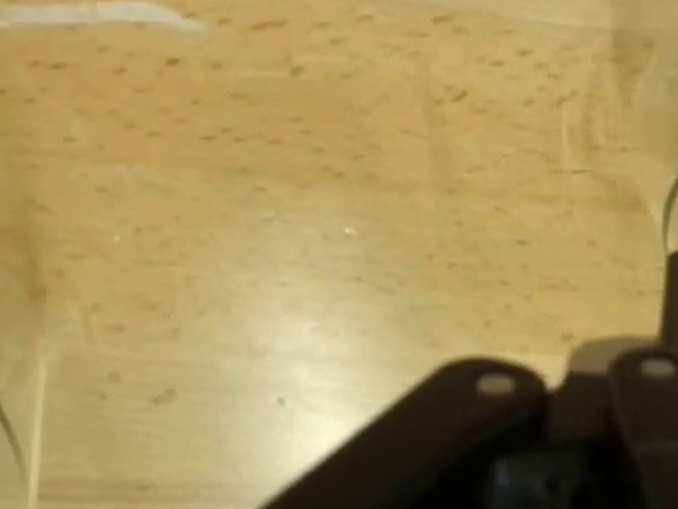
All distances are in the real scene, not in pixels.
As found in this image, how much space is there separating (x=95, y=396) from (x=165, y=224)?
0.05 m

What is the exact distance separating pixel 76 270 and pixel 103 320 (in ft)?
0.05

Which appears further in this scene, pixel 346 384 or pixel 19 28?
pixel 346 384

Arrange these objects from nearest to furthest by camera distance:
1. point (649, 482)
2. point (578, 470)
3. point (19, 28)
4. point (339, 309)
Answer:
point (649, 482)
point (578, 470)
point (19, 28)
point (339, 309)

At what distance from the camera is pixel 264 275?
0.818 ft

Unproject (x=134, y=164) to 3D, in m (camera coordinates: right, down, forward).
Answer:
(-0.042, -0.019, 0.235)

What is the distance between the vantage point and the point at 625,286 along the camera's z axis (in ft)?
0.84

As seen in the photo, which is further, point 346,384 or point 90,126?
point 346,384

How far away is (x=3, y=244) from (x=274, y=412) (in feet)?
0.24

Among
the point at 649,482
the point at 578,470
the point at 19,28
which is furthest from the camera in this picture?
the point at 19,28

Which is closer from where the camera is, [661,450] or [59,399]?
[661,450]

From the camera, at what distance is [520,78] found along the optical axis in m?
0.23

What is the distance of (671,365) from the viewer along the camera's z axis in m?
0.12

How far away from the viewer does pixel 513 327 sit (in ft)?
0.85

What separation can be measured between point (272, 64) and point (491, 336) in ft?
0.28

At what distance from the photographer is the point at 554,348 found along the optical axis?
263mm

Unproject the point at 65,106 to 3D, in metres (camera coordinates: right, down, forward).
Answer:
(-0.054, -0.030, 0.228)

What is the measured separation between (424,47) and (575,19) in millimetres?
33

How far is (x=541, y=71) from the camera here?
226 millimetres

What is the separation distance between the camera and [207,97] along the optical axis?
22.8 cm

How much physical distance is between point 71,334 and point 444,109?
0.10 meters

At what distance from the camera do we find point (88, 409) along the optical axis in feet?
0.88

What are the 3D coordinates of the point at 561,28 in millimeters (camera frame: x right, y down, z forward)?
(48, -49, 222)
